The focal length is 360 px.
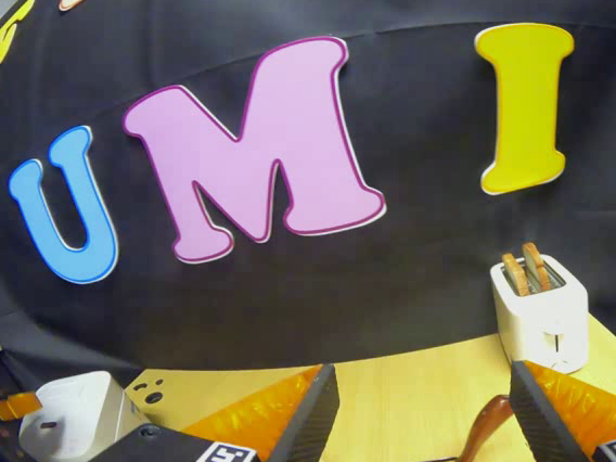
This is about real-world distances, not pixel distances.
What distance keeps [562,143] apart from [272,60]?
0.467 metres

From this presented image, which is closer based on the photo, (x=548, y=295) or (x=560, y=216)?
(x=548, y=295)

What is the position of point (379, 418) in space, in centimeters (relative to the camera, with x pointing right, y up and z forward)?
(8.7, -32.9, 45.9)

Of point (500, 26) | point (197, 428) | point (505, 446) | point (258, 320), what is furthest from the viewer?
point (258, 320)

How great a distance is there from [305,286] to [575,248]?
1.595ft

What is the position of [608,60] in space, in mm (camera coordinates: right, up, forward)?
(453, 322, 330)

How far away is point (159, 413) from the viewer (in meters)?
0.628

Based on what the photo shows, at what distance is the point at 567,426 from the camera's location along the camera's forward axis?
0.217 feet

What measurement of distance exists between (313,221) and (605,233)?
19.96 inches

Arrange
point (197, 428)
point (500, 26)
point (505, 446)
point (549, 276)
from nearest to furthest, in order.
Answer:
point (197, 428) → point (505, 446) → point (500, 26) → point (549, 276)

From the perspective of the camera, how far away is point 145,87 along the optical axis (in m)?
0.460

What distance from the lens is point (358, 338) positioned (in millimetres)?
615

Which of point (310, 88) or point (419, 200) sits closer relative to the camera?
point (310, 88)

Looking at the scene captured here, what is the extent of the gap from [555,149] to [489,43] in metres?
0.220

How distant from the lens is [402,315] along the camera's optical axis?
1.896ft

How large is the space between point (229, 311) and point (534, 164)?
0.601 meters

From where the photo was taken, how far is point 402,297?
22.13 inches

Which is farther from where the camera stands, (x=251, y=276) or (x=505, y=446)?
(x=251, y=276)

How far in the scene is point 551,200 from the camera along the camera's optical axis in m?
0.468

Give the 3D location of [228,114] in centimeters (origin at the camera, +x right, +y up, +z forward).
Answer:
(-12.2, 18.2, 46.3)

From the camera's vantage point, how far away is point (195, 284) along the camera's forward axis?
0.596 m

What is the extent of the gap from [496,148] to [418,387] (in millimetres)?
455

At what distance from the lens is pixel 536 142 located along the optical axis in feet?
1.398
